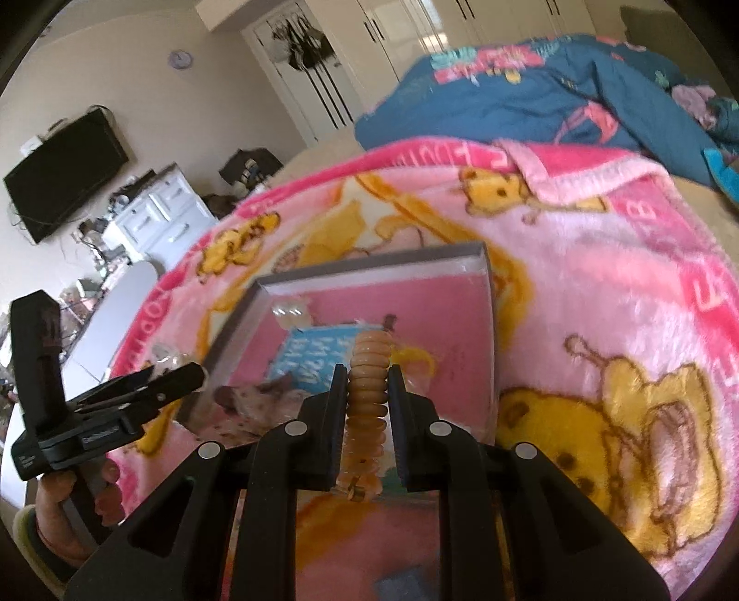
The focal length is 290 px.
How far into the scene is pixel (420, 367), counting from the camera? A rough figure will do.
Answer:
From the lens, pixel (420, 367) is about 22 cm away.
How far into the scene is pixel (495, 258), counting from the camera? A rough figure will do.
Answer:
From the lens, pixel (495, 258) is about 27 cm away.
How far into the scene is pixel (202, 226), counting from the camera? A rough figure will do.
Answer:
From the lens, pixel (202, 226) is about 141 cm away.
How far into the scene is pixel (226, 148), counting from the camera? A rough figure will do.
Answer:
From the lens, pixel (226, 148) is about 196 cm away.
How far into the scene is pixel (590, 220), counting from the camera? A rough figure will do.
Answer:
From the lens, pixel (590, 220) is about 24 cm away.
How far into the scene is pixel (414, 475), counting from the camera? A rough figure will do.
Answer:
From the lens, pixel (414, 475) is about 6 cm away.
